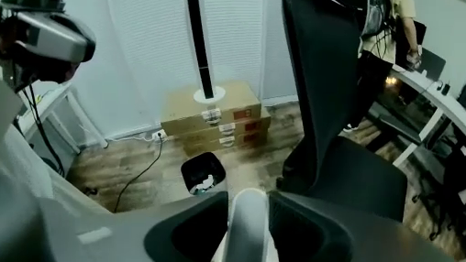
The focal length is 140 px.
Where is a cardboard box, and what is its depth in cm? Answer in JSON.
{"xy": [184, 114], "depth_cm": 86.6}
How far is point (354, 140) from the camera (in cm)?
119.6
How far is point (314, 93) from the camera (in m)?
0.227
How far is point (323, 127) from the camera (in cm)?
29.5
